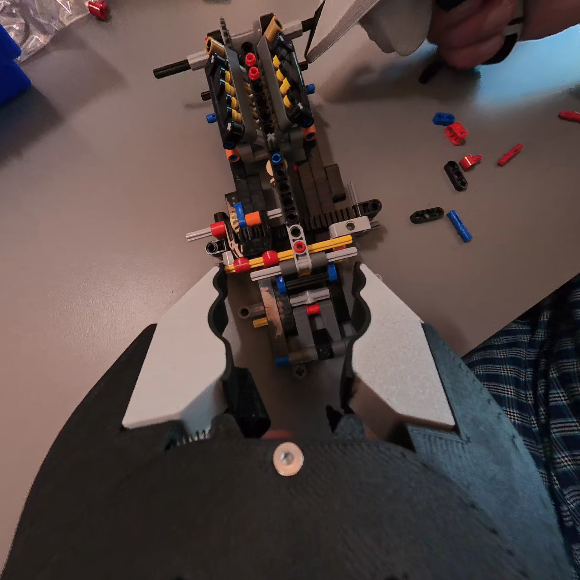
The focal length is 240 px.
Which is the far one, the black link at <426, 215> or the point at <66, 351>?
the black link at <426, 215>
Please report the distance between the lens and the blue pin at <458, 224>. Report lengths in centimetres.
approx. 17.0 cm
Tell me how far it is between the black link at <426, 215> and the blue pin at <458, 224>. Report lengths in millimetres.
approx. 22 mm
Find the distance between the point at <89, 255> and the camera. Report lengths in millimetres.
approx. 153 mm
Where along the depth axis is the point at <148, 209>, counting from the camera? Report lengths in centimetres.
approx. 16.2 cm
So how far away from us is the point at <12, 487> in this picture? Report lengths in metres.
approx. 0.128 m
